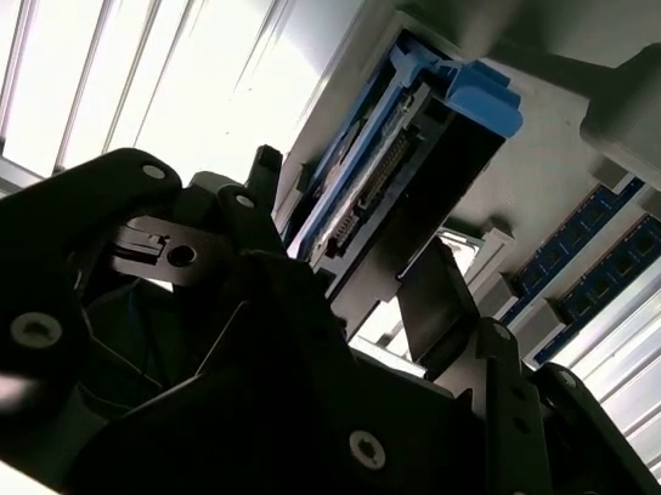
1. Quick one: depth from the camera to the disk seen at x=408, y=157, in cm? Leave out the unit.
11.9
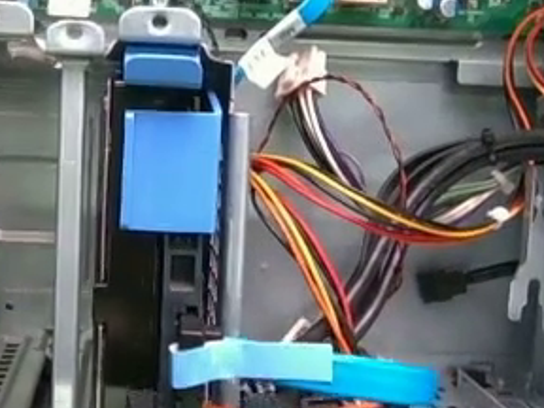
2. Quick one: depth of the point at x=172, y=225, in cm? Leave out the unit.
16.2
